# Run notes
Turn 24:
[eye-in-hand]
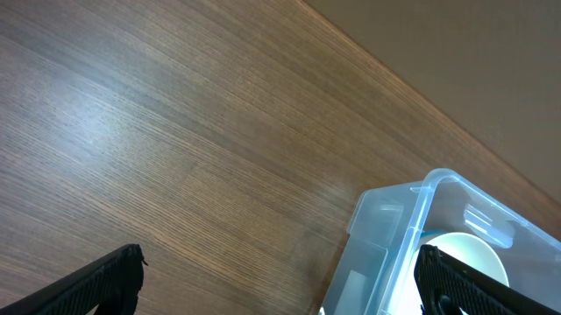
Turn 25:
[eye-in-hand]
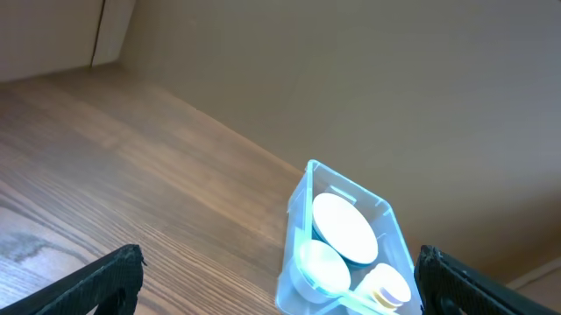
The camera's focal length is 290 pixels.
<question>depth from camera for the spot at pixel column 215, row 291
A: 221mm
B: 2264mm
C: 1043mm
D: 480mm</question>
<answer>D</answer>
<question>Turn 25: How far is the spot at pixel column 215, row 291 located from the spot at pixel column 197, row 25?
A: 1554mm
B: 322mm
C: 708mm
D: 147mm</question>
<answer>C</answer>
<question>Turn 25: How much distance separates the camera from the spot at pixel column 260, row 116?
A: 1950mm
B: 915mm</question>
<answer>B</answer>
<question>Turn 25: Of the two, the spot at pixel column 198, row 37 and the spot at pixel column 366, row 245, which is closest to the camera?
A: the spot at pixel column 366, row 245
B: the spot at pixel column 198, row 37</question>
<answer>A</answer>
